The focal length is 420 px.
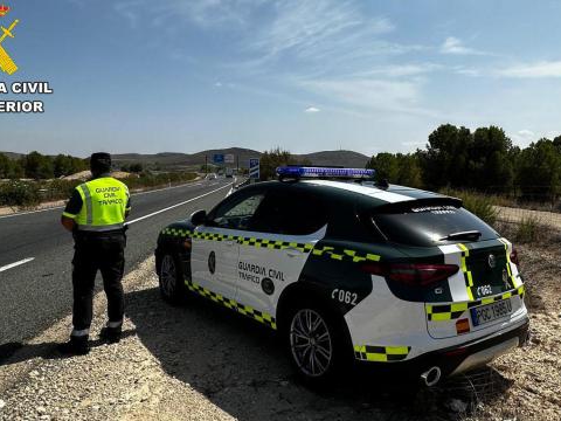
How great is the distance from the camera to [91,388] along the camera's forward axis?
3.48m

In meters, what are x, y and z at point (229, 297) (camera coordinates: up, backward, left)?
(-0.90, -4.40, 0.53)

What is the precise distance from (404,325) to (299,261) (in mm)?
1004

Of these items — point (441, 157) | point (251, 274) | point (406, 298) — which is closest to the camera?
point (406, 298)

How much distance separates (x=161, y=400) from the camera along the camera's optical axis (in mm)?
3313

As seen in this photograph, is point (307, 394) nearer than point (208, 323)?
Yes

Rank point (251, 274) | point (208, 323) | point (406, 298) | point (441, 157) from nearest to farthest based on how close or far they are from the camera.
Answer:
point (406, 298), point (251, 274), point (208, 323), point (441, 157)

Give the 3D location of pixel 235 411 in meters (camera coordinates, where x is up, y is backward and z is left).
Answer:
(-1.51, -3.19, 0.34)

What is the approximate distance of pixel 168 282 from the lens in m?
5.59

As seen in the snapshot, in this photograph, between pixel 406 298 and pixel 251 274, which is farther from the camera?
pixel 251 274

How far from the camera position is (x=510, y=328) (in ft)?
10.6

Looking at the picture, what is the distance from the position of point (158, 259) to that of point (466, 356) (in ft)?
13.6

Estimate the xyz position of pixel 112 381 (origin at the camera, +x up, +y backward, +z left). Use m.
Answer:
(-1.46, -3.61, 1.43)

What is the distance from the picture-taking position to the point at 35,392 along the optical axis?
3.41 meters

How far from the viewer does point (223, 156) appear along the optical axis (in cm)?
6833

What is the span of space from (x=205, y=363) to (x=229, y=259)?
40.8 inches

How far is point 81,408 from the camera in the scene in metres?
3.19

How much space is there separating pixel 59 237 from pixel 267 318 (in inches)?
385

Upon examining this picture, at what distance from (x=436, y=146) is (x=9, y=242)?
23.9 m

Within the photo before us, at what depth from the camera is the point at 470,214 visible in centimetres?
365

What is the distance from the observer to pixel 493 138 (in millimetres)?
24993

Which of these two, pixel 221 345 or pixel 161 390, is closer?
pixel 161 390

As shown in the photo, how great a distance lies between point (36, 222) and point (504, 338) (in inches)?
636
